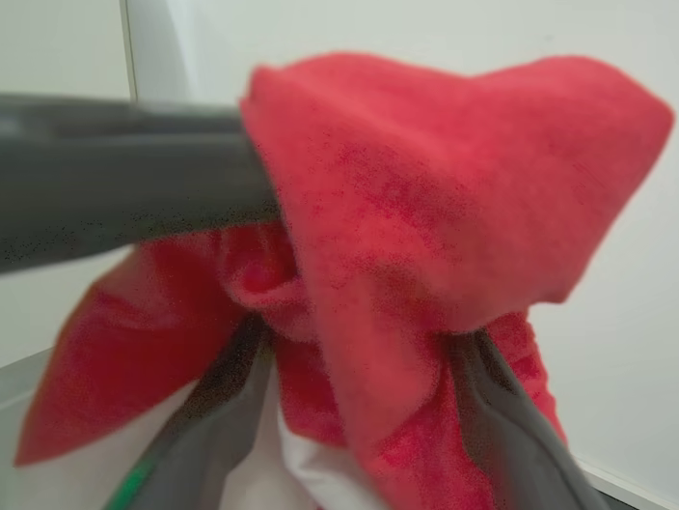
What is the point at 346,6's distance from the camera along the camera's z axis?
2.266 feet

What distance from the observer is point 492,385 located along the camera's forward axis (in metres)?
0.083

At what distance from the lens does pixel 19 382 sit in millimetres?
879

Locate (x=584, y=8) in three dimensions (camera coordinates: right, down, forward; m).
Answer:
(0.261, -0.264, 0.501)

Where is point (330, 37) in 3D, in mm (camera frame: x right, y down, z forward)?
(-15, -323, 725)

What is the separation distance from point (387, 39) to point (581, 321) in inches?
18.18

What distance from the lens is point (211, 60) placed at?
2.971 ft

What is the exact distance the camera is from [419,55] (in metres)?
0.636

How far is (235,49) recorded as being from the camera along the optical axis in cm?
85.9

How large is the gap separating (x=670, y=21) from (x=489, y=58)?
0.193m

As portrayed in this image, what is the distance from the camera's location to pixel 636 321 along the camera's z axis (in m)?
0.542

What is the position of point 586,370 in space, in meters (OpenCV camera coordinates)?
(0.331, 0.154, 0.597)

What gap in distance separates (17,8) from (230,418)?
98.3 cm

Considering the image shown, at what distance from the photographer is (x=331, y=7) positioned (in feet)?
2.321

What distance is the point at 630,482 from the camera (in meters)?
0.593
